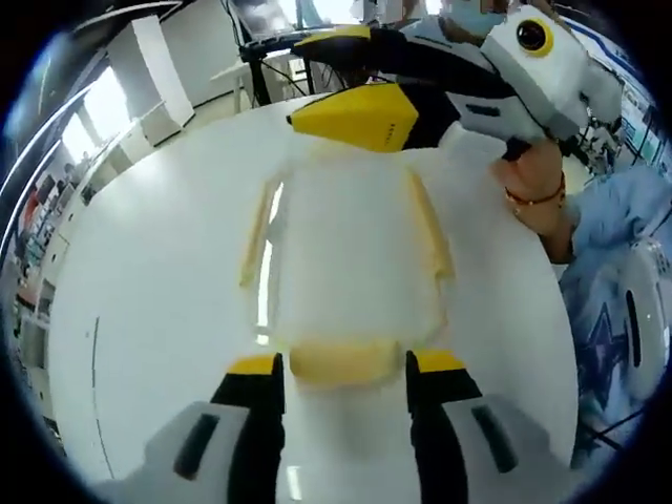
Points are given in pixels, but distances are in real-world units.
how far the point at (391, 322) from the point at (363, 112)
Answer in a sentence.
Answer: The distance from the point at (391, 322) to the point at (363, 112) is 12.3 cm.
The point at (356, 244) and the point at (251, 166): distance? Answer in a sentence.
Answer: Going straight from the point at (356, 244) to the point at (251, 166) covers 18.0 cm.
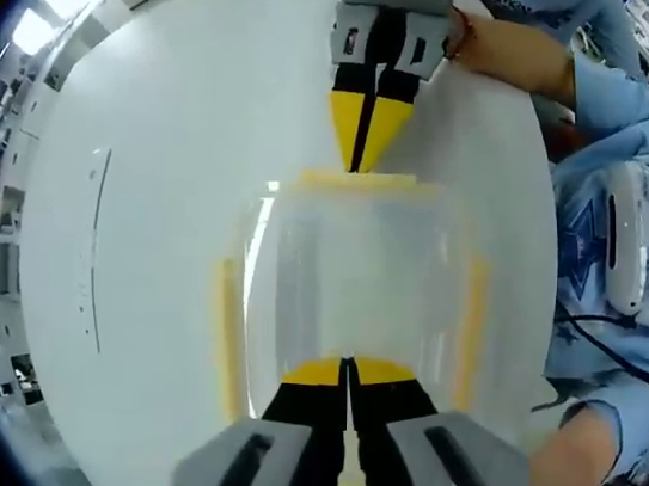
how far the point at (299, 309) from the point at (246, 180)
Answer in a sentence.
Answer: The distance from the point at (299, 309) to the point at (246, 180) is 12.3 cm.
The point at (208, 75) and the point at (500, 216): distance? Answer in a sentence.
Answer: Going straight from the point at (208, 75) to the point at (500, 216) covers 36.4 cm.
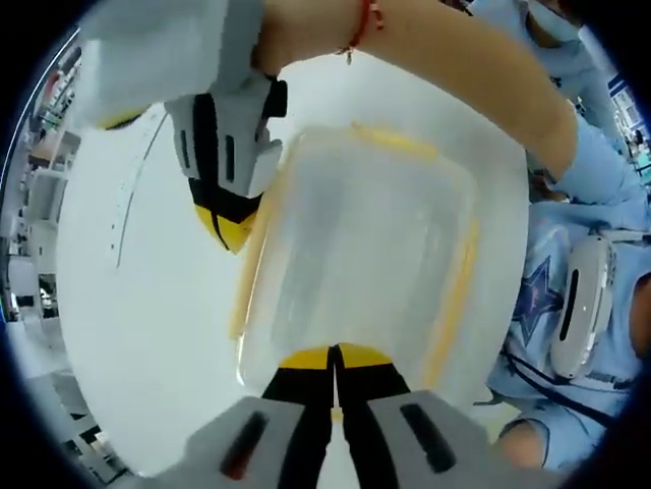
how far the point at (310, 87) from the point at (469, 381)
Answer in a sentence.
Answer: The distance from the point at (310, 87) to the point at (469, 381) is 42.4 cm.
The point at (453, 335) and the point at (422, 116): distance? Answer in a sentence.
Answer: Going straight from the point at (453, 335) to the point at (422, 116) covers 25.6 cm.
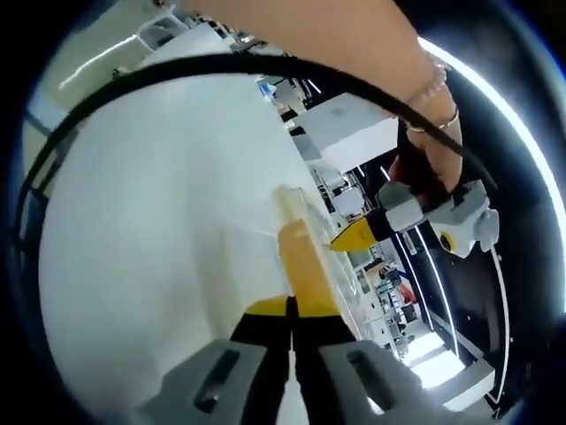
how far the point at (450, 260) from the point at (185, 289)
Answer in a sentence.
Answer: The distance from the point at (450, 260) to the point at (185, 289) is 466.9 cm.
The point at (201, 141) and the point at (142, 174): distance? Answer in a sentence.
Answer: Going straight from the point at (201, 141) to the point at (142, 174) covers 12.9 cm.
